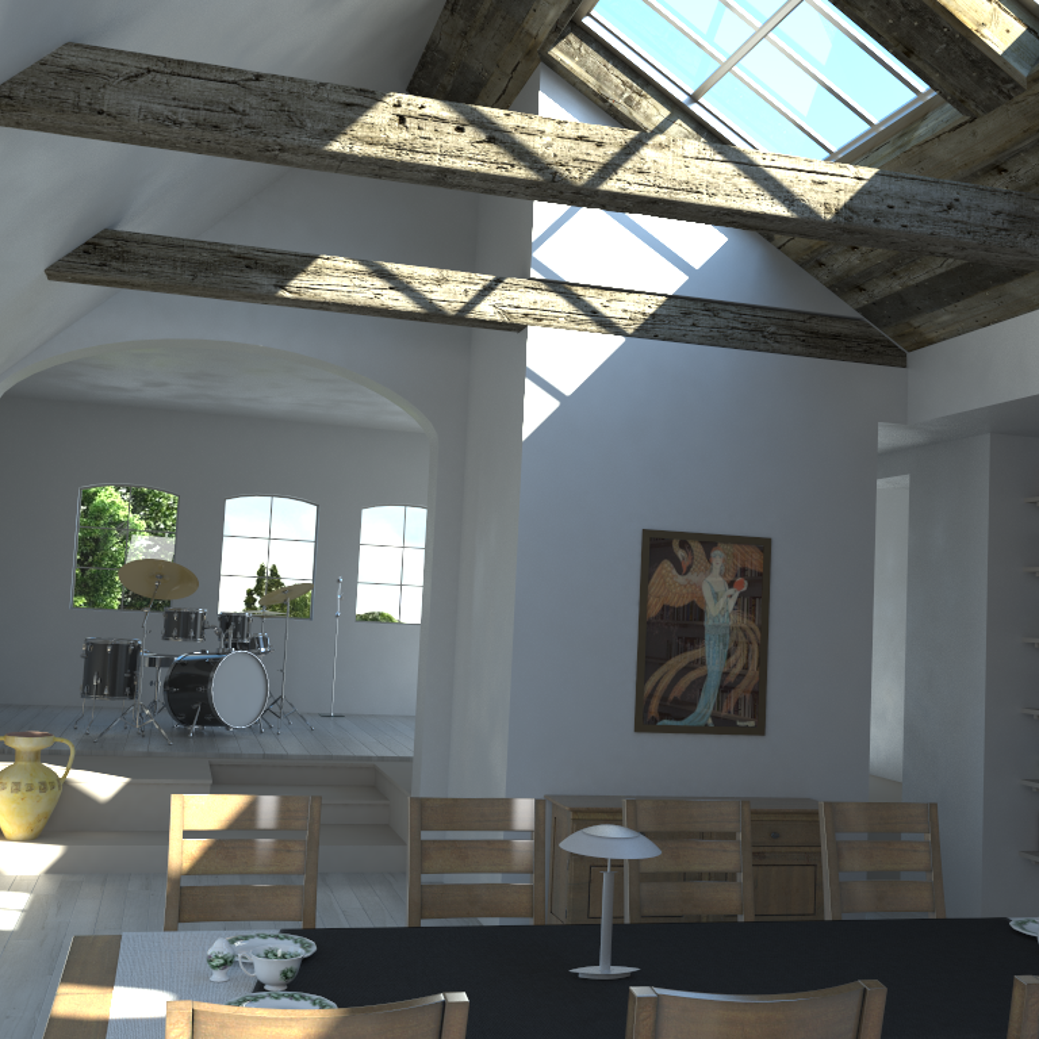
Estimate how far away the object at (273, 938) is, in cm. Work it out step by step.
Opposite edges: (229, 943), (315, 943)
Physical size: about 21.3 cm
Apparent size = 315 - 229 = 86 px
Focal length: about 1200 px
Distance from the camera = focal length * physical size / apparent size = 1200 * 21.3 / 86 = 297.2 cm
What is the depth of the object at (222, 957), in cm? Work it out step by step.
Opposite edges: (222, 937), (218, 982)
Physical size: about 10.3 cm
Apparent size = sqrt((222 - 218)^2 + (982 - 937)^2) = 45 px
Distance from the camera = focal length * physical size / apparent size = 1200 * 10.3 / 45 = 274.7 cm
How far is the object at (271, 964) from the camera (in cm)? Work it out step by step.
Opposite edges: (237, 955), (305, 955)
Physical size: about 15.3 cm
Apparent size = 305 - 237 = 68 px
Distance from the camera = focal length * physical size / apparent size = 1200 * 15.3 / 68 = 270.0 cm
